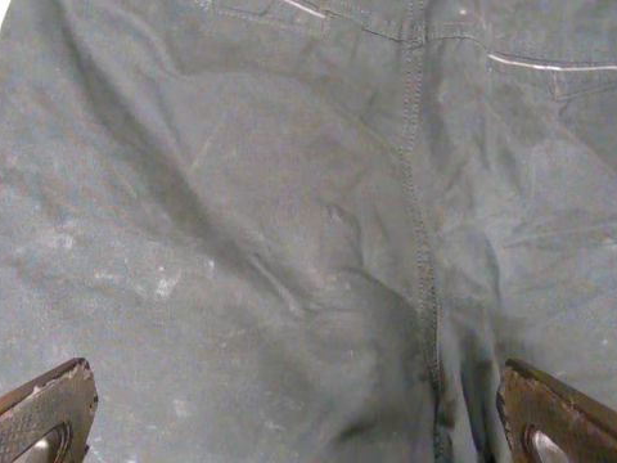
Question: Which of the spot at (82, 301) and the spot at (607, 158) is at the front, depth-wise? Tell me briefly.
Answer: The spot at (82, 301) is nearer the lens.

Question: Which of the spot at (579, 49) and the spot at (414, 226) is at the front, depth-wise? Tell me briefly.
Answer: The spot at (414, 226) is nearer the lens.

Question: Estimate the distance that separates the spot at (106, 185) and the spot at (414, 226). Tell me briefly.
Answer: Around 18.5 centimetres, point to point.

Question: distance camera the spot at (106, 185)
Tell me briefly.
Answer: The depth is 21.8 centimetres.

Question: Using depth, how far is the spot at (579, 49) from the spot at (82, 301)? Tell me briefly.
Answer: Roughly 39.6 centimetres.

Question: The spot at (116, 62) is how far from the camera? Tell me briefly.
Answer: Around 22.6 centimetres.

